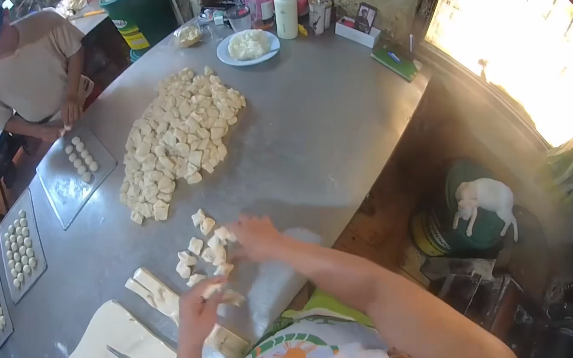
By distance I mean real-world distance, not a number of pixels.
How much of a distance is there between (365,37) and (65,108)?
129.3 centimetres

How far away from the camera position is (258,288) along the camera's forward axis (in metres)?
0.619

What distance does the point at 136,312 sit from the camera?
56.7 cm

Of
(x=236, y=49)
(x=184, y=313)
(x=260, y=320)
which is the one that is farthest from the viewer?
(x=236, y=49)

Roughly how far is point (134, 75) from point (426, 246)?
1.671 m

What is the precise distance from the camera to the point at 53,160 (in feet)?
2.495

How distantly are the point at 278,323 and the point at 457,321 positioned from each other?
0.301 meters

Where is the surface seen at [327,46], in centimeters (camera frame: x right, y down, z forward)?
(18.3, -56.2, 99.9)

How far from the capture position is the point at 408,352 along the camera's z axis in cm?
21.3

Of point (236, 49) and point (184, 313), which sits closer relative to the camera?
point (184, 313)

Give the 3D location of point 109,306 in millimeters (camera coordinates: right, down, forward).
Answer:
(-503, 357, 551)

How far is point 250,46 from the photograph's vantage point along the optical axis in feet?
3.077

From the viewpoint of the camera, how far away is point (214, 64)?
95.3 cm

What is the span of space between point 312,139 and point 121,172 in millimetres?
654

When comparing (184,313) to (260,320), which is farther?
(260,320)

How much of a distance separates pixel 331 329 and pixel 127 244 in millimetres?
643

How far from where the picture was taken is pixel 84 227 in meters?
0.680

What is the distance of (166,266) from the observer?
639 millimetres

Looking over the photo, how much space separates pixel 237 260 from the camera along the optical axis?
64.2 cm

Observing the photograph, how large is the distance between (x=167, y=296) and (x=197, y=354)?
0.279 m

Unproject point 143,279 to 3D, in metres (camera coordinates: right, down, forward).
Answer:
(-0.380, 0.264, 0.586)

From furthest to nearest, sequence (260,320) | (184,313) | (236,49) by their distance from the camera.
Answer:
(236,49), (260,320), (184,313)
